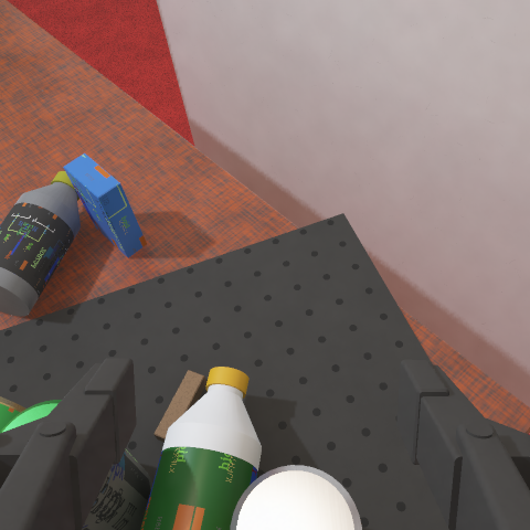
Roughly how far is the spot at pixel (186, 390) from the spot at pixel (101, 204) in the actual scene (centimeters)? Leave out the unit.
17.2

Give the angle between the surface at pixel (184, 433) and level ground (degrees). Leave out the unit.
24

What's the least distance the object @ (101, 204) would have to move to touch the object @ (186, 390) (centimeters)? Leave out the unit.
14.4

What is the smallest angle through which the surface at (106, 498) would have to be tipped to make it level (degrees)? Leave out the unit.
90

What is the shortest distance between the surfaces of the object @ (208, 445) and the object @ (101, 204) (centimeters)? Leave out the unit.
16.7

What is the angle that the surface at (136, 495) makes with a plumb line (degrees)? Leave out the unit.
0

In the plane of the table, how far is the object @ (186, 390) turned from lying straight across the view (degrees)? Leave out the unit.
67

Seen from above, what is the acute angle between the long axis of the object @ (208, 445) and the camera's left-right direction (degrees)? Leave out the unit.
80

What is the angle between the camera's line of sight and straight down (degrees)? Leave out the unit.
36

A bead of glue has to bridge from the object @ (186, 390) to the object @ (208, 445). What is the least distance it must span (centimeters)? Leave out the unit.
1.0

